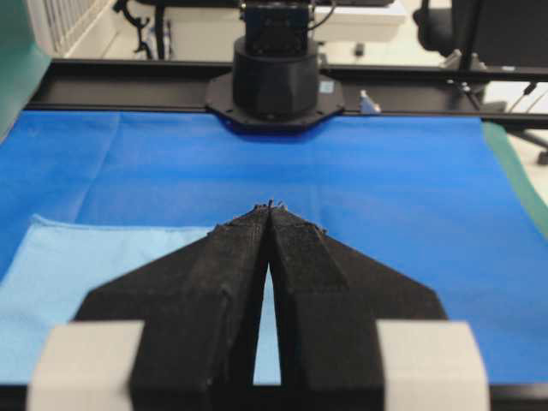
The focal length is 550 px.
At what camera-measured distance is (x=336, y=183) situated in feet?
2.115

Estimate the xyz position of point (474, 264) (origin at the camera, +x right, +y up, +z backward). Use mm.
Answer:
(42, -13, -109)

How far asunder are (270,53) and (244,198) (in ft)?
0.745

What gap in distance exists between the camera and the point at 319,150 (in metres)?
0.711

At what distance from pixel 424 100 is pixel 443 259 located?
2.570 ft

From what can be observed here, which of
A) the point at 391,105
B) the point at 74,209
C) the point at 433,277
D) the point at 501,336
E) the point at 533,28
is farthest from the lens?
the point at 533,28

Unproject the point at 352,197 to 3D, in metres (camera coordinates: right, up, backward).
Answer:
(0.101, 0.005, -0.624)

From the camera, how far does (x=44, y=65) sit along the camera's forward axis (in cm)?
86.7

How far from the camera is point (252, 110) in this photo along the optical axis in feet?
2.506

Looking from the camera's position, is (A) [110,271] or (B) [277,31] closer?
(A) [110,271]

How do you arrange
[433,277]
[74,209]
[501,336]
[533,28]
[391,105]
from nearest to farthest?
[501,336] < [433,277] < [74,209] < [391,105] < [533,28]

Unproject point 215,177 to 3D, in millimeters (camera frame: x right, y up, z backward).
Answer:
(-58, 29, -652)

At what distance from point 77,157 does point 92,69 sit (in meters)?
0.280

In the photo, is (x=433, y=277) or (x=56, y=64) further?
(x=56, y=64)

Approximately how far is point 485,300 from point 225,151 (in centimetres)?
62.2

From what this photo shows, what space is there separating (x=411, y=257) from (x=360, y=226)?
448 millimetres

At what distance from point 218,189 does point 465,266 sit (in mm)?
533

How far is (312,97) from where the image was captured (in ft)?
2.534

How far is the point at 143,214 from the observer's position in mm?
588

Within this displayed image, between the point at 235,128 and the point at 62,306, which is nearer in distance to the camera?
the point at 62,306

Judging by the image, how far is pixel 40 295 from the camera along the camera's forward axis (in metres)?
0.093

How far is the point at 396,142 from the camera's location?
0.733 metres

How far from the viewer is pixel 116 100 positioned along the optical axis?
82.3 centimetres
